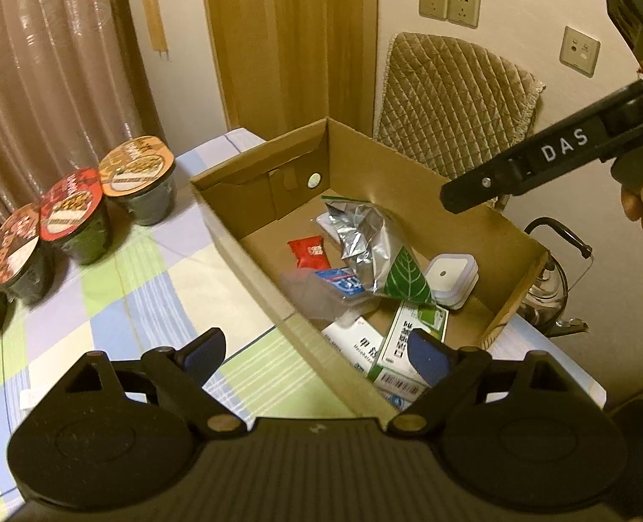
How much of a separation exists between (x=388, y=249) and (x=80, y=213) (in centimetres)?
44.3

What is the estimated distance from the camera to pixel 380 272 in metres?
0.30

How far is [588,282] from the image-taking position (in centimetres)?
64.9

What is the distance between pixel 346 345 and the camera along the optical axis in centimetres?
31.4

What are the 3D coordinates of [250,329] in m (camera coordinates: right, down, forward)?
(-0.082, 0.079, 0.357)

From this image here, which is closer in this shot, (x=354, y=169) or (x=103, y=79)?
(x=354, y=169)

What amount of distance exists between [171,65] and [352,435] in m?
1.11

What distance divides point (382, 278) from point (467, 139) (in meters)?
0.60

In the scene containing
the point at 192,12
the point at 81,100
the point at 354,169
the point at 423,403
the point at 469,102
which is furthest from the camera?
the point at 81,100

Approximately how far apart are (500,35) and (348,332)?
0.75 metres

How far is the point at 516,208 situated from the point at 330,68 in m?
0.67

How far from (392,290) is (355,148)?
21.1 cm

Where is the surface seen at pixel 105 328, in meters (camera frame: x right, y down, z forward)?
(-0.296, 0.093, 0.355)

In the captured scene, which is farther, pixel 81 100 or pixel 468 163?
pixel 81 100

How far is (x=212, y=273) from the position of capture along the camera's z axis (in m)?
0.41

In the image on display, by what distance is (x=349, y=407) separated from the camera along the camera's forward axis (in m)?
0.29

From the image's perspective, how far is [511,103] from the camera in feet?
1.82

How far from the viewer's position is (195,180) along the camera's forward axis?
33.5 centimetres

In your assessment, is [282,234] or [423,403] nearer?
[423,403]

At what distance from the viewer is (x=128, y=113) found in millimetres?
1234

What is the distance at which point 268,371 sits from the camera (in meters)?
0.32

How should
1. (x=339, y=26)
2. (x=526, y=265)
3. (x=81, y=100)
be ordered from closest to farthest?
(x=526, y=265), (x=339, y=26), (x=81, y=100)

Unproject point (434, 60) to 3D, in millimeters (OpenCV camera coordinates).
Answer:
(286, -506, 651)
